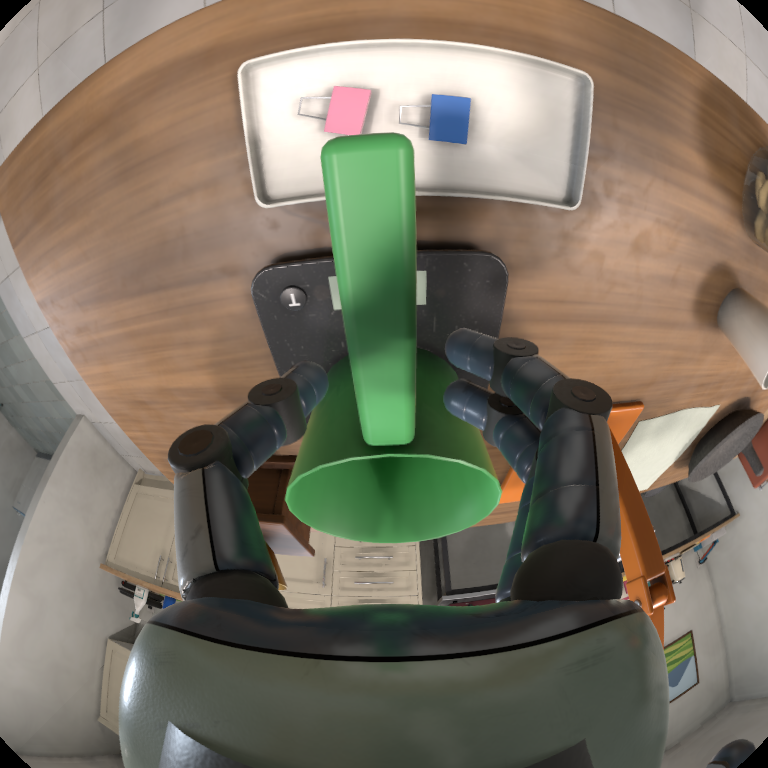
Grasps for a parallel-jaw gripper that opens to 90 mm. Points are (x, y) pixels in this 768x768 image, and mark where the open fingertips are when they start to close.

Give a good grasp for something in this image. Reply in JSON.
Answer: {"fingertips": [[444, 88], [446, 153]]}

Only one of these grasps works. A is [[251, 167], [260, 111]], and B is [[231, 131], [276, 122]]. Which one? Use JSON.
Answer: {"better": "B", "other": "too_narrow"}

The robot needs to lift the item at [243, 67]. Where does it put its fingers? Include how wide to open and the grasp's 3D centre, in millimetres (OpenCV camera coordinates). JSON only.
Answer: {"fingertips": [[422, 27], [424, 68]], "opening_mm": 28, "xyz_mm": [21, -178, 97]}

